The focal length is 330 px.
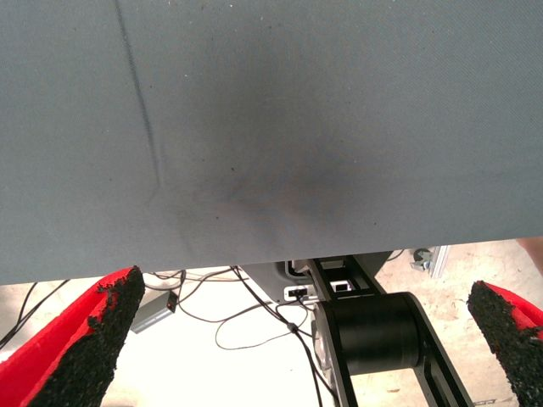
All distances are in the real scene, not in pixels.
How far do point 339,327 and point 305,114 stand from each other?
1.311 feet

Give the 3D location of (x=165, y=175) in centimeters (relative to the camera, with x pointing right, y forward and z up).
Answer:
(-6.9, 20.3, 1.9)

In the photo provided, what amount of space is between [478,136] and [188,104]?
18.4 cm

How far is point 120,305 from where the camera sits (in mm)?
80

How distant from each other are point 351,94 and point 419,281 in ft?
4.701

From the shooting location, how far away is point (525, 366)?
73 mm

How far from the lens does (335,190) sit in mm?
222

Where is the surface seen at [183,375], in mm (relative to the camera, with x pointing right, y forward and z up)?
(-465, 1628, -837)

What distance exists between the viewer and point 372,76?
188 millimetres

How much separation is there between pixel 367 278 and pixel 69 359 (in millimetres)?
658

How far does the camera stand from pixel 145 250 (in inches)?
8.98

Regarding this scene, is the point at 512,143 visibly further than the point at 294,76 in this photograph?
Yes

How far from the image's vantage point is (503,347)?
8.1 cm

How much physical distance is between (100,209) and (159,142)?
0.061 meters

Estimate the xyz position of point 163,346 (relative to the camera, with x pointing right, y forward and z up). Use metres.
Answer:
(-0.526, 1.516, -0.645)

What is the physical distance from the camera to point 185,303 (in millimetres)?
1404

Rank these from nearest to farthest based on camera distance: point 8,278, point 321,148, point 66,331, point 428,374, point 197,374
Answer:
point 66,331
point 321,148
point 8,278
point 428,374
point 197,374

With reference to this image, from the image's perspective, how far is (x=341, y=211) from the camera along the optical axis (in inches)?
9.09

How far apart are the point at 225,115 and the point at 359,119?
0.080 metres

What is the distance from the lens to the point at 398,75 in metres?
0.189

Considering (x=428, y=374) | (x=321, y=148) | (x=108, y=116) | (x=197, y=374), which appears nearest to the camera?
(x=108, y=116)

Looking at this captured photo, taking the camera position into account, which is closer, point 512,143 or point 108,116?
point 108,116

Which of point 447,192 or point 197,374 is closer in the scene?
point 447,192
